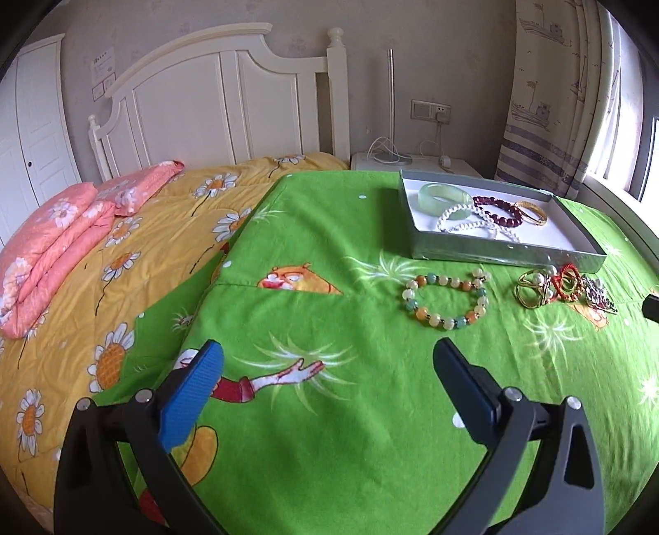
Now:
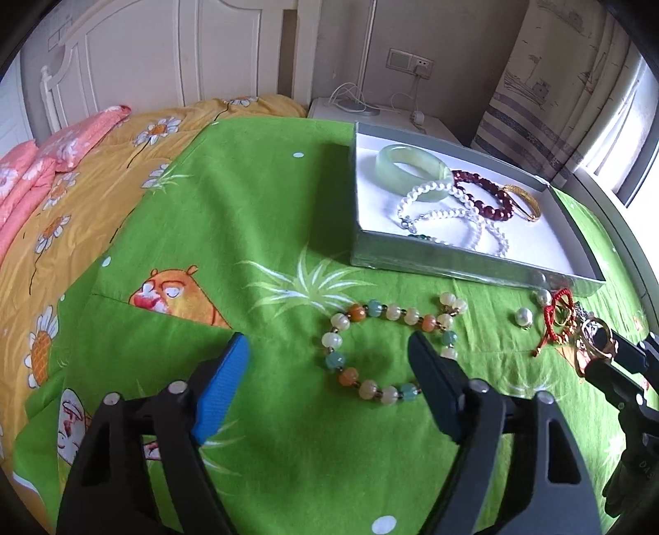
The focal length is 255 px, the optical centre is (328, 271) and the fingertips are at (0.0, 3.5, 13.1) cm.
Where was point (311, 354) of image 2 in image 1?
[396, 304]
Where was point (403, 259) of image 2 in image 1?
[446, 249]
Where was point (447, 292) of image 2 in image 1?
[476, 269]
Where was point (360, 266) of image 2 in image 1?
[418, 258]
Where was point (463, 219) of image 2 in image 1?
[484, 228]
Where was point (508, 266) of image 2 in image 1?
[519, 249]
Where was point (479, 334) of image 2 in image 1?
[502, 293]
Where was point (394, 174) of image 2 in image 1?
[432, 203]
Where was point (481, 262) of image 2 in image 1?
[499, 248]
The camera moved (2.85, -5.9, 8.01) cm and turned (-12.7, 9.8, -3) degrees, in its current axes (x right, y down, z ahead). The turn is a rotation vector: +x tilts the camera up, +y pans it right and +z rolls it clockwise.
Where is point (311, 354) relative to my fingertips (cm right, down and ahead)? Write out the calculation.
Same point in image 1: (396, 304)
Lens distortion: small
Without the rotation = (396, 304) rotated by (12.7, -9.8, 3) degrees = (350, 249)
Disparity in y = 249 - 354 = -105 px
Pixels from centre = 249 - 271 = -22 px
Depth = (focal length · move down - pixels from centre · move ahead) / disparity = (255 · (-5.9) - (-22) · 8.01) / (-105) = (-1504.5 - (-176.22)) / (-105) = -1328.28 / (-105) = 12.7 cm
Right of the camera ≈ -0.9 cm
Down from the camera ≈ 4.3 cm
From the fingertips = (right, down, depth) - fingertips = (-0.9, 4.3, 12.7) - (0.0, 3.5, 13.1) = (-0.9, 0.8, -0.4) cm
Would closing now pinch that exact spot? yes
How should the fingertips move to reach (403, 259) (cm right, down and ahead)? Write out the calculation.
Same point in image 1: (446, 249)
Lens distortion: small
Without the rotation = (446, 249) rotated by (12.7, -9.8, 3) degrees = (402, 198)
Disparity in y = 198 - 259 = -61 px
Pixels from centre = 198 - 271 = -73 px
Depth = (focal length · move down - pixels from centre · move ahead) / disparity = (255 · (-5.9) - (-73) · 8.01) / (-61) = (-1504.5 - (-584.73)) / (-61) = -919.77 / (-61) = 15.1 cm
Right of the camera = (x - centre x) · depth / focal length = (403 - 328) · 15.1 / 255 = 4.4 cm
Down from the camera = (y - centre y) · depth / focal length = (259 - 271) · 15.1 / 255 = -0.7 cm
From the fingertips = (right, down, depth) - fingertips = (4.4, -0.7, 15.1) - (0.0, 3.5, 13.1) = (4.4, -4.2, 2.0) cm
Would closing now pinch that exact spot? no
